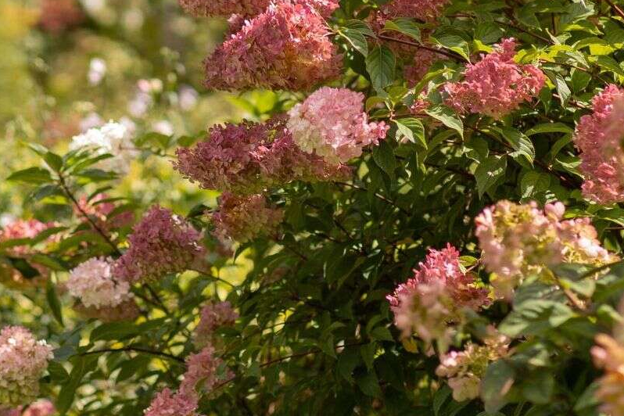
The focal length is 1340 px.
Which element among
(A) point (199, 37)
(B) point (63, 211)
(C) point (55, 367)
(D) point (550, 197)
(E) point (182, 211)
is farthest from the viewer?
(A) point (199, 37)

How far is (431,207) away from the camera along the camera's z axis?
2.84 metres

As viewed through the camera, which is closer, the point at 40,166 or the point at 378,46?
the point at 378,46

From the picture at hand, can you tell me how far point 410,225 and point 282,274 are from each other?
287mm

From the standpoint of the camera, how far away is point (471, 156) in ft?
8.46

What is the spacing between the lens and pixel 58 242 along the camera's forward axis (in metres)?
3.23

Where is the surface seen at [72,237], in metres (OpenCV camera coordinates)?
(-0.56, 0.07, 3.09)

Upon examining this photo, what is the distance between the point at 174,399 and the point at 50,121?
2751 mm

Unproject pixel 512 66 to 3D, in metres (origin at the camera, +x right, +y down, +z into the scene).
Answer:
(0.33, -0.24, 2.26)

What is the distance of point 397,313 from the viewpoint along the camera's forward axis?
6.45 ft

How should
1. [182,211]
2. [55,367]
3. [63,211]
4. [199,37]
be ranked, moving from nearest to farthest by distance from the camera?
[55,367], [63,211], [182,211], [199,37]

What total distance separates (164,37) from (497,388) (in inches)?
495

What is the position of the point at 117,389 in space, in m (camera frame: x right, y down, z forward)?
(-0.51, 0.47, 3.48)

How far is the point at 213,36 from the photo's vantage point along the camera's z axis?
38.0 ft

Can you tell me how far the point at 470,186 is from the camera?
2.75m

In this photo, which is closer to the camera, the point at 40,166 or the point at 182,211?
the point at 40,166

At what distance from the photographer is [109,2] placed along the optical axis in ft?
47.1

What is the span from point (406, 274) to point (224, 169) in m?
0.52

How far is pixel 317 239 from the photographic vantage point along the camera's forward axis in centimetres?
280

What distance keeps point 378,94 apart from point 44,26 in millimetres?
13011

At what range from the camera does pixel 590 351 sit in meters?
1.77

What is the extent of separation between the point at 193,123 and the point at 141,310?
316 centimetres

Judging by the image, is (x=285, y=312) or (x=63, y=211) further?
(x=63, y=211)
